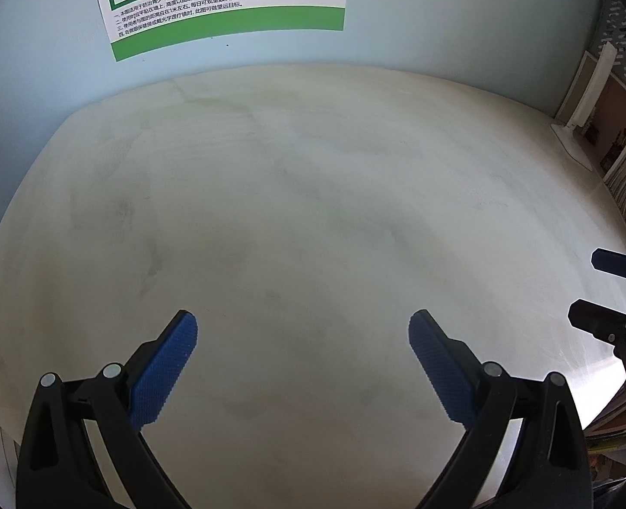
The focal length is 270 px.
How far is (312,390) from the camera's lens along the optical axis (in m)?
0.172

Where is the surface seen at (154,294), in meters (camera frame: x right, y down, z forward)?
(-0.135, 0.035, 0.198)

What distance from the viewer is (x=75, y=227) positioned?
0.226m

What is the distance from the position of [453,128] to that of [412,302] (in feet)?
0.973

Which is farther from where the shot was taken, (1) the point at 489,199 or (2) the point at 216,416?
(1) the point at 489,199

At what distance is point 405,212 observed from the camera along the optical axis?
249 millimetres

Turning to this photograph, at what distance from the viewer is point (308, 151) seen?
28.4 centimetres

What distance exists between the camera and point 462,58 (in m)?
0.393

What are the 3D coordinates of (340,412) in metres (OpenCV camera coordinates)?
(0.020, 0.112, 0.164)

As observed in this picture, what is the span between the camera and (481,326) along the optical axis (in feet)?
0.641

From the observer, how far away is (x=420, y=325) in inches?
3.94

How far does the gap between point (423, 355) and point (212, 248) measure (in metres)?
0.189

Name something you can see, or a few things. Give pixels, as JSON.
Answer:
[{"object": "green-and-white eye chart poster", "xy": [228, 13]}]

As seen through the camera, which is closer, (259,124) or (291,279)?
(291,279)

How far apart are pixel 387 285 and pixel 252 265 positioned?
113 mm

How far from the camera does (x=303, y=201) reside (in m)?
0.250

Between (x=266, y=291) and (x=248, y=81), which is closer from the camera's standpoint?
(x=266, y=291)

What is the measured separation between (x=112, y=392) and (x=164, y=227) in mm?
205
